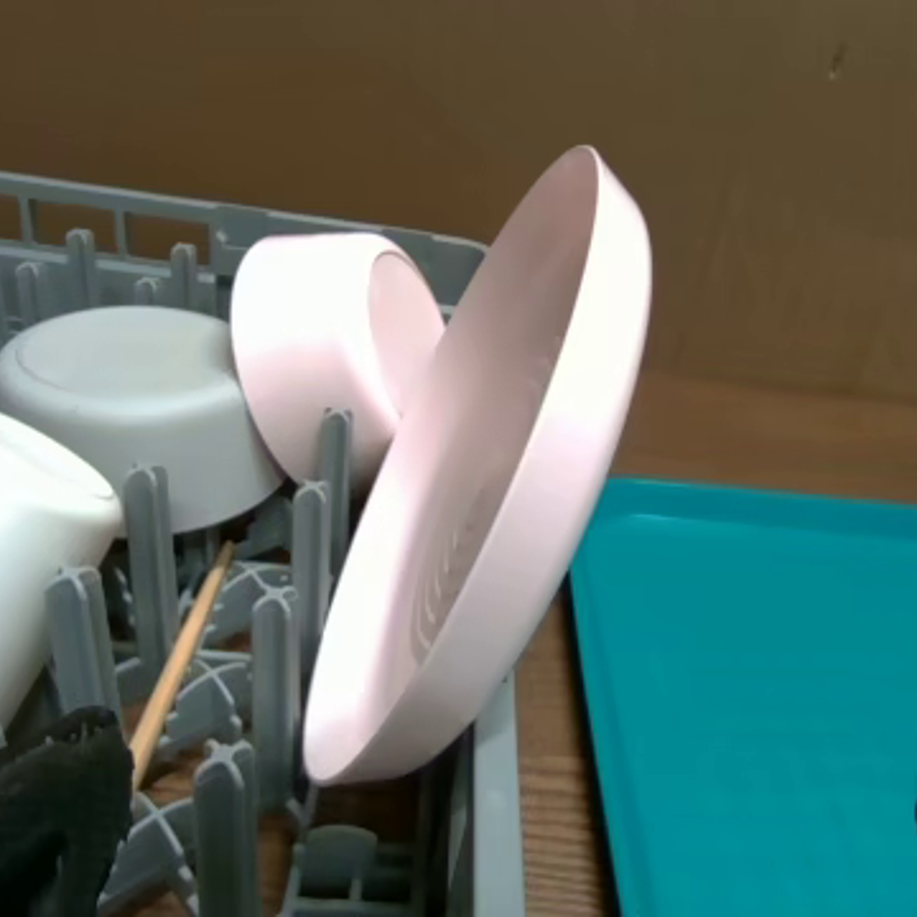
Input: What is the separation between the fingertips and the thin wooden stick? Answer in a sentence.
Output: The thin wooden stick is located 206 millimetres from the end effector's fingertips.
